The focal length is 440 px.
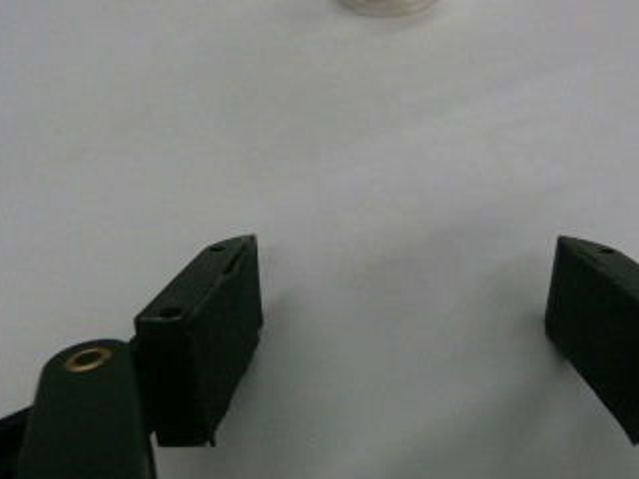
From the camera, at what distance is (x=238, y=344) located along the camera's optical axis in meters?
0.08

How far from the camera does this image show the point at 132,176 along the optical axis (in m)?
0.14

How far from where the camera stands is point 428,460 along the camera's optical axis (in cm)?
9.3

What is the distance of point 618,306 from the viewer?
0.224ft

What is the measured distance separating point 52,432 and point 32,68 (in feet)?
0.54

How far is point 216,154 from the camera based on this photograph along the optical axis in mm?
143

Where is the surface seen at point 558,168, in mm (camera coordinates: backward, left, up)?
(-127, -74, 22)

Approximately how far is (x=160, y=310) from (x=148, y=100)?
11.3 centimetres

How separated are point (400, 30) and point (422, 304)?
4.42 inches

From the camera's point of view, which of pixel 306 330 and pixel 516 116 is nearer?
pixel 306 330

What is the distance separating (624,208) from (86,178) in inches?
6.43

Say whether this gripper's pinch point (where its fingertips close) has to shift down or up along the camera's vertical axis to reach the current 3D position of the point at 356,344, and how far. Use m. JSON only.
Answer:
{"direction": "down", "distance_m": 0.018}

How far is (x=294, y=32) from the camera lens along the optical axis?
0.557ft

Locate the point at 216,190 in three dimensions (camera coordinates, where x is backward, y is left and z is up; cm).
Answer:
(-13.6, 3.1, 1.5)

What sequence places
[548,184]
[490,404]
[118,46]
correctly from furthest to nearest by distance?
[118,46]
[548,184]
[490,404]

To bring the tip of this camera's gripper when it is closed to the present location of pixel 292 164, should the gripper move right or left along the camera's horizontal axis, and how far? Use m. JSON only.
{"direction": "left", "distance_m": 0.029}

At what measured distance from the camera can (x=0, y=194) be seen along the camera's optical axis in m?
0.14

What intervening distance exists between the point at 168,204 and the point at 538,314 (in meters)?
0.11

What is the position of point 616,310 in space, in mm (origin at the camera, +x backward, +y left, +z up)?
(-69, -50, -12)

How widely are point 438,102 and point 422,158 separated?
2.6 centimetres

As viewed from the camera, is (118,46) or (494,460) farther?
(118,46)

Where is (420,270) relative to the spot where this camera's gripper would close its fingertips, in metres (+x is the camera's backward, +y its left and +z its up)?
(-0.003, -0.007, -0.001)

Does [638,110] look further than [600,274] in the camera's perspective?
Yes

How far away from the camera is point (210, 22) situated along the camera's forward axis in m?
0.18

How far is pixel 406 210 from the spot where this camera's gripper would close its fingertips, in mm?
21

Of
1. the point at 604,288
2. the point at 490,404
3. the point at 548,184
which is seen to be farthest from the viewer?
the point at 548,184

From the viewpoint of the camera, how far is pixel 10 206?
141 millimetres
